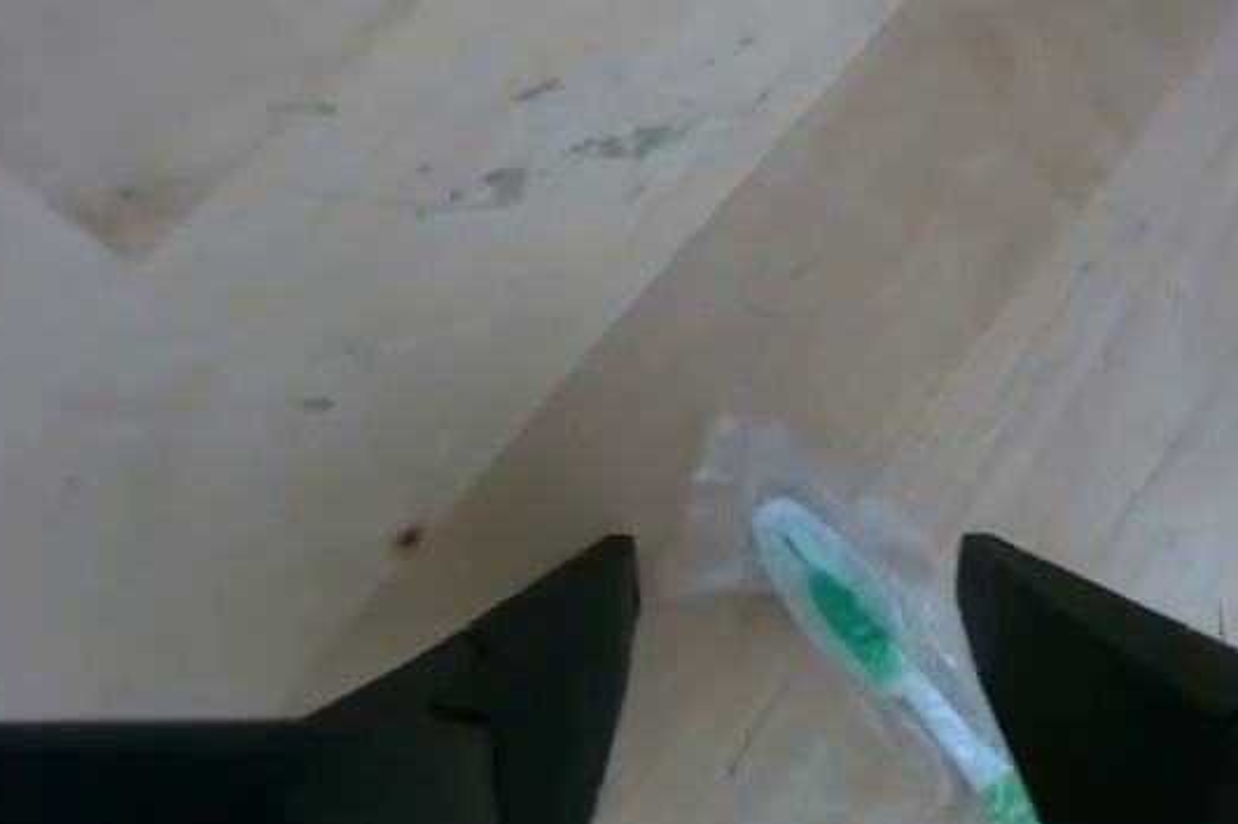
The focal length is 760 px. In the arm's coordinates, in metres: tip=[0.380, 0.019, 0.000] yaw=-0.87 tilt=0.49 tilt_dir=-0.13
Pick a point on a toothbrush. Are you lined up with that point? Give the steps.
Toothbrush: at (811, 561)
Where the gripper would land: (790, 559)
Error right in the image: about 0.003 m
Error up in the image: about -0.001 m
Image right, in the arm's axes = (cos(yaw), sin(yaw)) = (cos(-0.87), sin(-0.87)) = (0.645, -0.764)
Image up, in the arm's axes = (-sin(yaw), cos(yaw)) = (0.764, 0.645)
Move = error right * image right + error up * image up = 0.003 * (0.645, -0.764) + (-0.001) * (0.764, 0.645) = (0.001, -0.003) m
Target = tip + move = (0.380, 0.019) + (0.001, -0.003) = (0.381, 0.016) m
Distance to move = sqrt(0.001^2 + (-0.003)^2) = 0.003 m
Lined up (within 0.02 m)? 0.003 < 0.02, so yes
